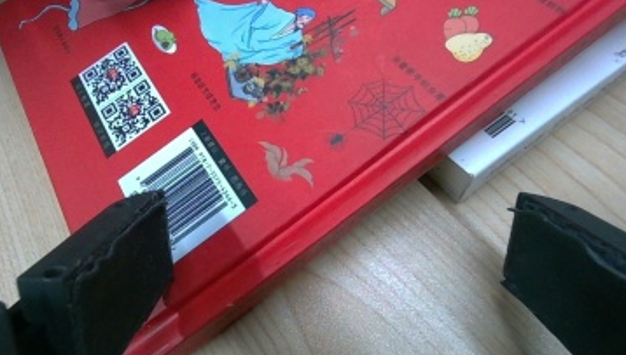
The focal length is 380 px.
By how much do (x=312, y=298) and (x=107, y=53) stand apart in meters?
0.103

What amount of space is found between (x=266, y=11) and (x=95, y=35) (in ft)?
0.211

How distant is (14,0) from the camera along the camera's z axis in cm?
15.6

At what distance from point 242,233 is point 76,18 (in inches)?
4.52

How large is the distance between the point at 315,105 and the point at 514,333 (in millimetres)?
78

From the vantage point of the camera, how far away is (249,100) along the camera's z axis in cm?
10.1

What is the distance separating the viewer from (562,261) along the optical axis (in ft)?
0.233

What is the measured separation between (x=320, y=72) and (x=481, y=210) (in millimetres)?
63

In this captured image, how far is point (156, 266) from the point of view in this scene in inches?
3.02

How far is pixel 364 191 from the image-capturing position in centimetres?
8.6

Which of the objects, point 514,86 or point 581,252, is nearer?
point 581,252

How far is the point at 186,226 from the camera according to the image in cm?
9.0

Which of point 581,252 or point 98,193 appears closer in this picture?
point 581,252

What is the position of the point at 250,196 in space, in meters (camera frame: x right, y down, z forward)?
(-0.015, 0.005, 0.090)

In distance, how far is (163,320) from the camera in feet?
0.270

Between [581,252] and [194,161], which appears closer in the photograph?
[581,252]

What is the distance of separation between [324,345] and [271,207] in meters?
0.041

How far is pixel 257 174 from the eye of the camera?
93 mm

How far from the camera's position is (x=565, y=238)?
0.070m

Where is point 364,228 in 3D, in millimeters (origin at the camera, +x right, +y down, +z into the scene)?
(15, 15, 114)

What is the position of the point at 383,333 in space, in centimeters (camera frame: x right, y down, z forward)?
(1.9, 4.1, 10.0)
